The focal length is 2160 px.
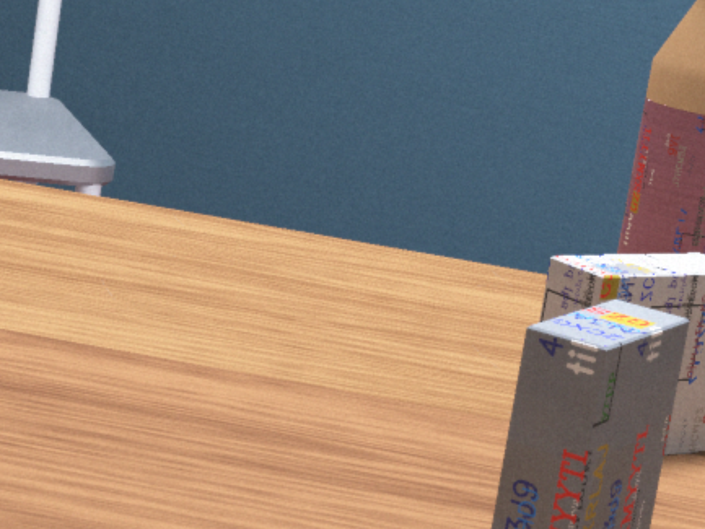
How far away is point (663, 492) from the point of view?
79.7 centimetres

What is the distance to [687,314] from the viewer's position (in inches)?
32.64

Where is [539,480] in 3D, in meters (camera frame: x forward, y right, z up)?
(0.657, 0.057, -0.066)

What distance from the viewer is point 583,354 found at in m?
0.645

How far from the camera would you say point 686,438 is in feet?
2.782

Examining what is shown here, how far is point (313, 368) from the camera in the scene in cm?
89.0

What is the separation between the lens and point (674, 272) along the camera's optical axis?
0.820 m

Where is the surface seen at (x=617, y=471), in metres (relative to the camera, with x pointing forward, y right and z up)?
(0.674, 0.083, -0.064)

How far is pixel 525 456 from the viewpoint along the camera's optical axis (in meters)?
0.659

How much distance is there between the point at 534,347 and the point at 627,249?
0.393 m

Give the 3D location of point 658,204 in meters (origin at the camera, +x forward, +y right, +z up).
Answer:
(1.020, 0.145, 0.028)

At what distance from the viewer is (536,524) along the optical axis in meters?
0.659

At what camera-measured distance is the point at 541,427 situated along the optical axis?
65.5 centimetres
